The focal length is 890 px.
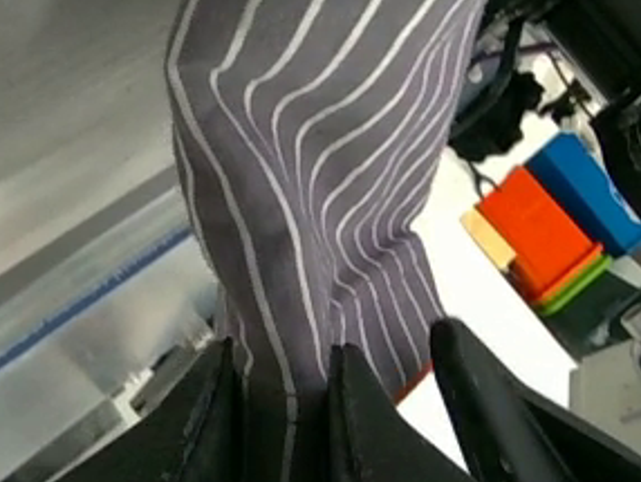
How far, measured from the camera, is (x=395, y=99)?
0.488ft

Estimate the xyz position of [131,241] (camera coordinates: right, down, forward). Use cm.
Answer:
(-6.3, 0.0, 29.2)

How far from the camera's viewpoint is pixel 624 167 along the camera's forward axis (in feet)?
1.428

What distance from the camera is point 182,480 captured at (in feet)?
0.271

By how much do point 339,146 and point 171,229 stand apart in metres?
0.186

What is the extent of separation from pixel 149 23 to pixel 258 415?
6.7 cm

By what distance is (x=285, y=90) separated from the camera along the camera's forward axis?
129mm

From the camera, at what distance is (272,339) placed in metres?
0.125

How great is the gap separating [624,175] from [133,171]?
295 millimetres

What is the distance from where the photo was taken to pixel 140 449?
9.1 cm

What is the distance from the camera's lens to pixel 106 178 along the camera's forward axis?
0.670ft

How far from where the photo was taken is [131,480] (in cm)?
8.3

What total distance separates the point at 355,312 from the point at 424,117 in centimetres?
3.8

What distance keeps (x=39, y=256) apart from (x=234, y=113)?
0.129 meters

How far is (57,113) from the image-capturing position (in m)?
0.150

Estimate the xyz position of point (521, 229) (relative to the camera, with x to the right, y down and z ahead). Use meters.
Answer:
(0.580, -0.032, 2.552)

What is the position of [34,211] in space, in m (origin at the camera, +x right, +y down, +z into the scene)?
(-0.061, -0.006, 0.188)

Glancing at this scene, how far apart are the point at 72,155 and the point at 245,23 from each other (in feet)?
0.232
